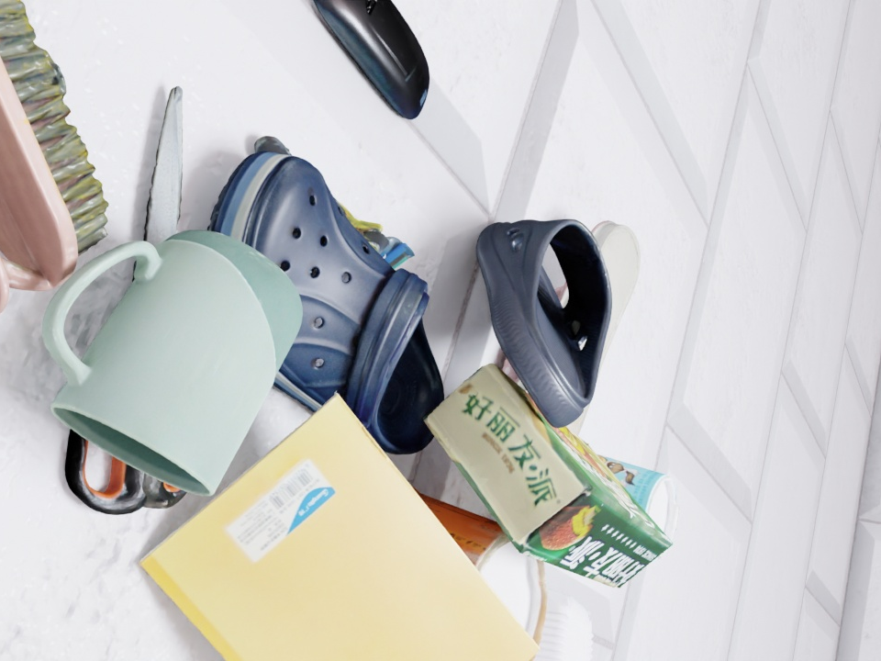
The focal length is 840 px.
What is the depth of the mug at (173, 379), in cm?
39.5
